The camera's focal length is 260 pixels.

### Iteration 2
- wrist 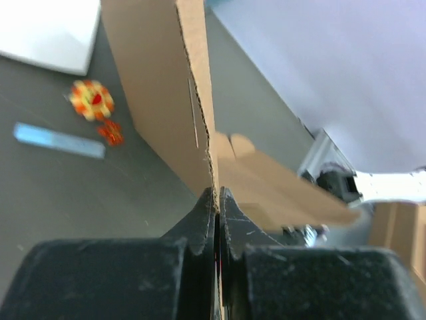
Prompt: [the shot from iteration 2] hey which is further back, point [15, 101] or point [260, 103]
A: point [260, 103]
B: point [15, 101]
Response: A: point [260, 103]


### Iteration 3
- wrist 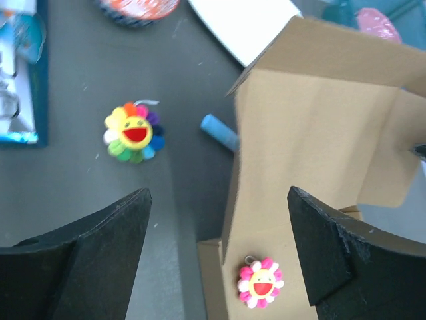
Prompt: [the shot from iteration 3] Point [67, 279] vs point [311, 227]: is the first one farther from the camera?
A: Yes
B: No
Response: B: No

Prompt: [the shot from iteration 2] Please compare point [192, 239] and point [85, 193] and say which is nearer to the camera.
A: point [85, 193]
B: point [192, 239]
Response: B: point [192, 239]

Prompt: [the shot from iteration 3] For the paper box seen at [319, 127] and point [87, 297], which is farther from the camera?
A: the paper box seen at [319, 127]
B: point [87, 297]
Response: A: the paper box seen at [319, 127]

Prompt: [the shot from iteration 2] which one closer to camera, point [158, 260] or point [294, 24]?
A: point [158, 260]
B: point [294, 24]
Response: A: point [158, 260]

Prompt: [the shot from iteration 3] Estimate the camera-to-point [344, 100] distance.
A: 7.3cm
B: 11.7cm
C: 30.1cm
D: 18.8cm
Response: C: 30.1cm

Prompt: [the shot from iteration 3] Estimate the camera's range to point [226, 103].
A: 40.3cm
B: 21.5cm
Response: A: 40.3cm

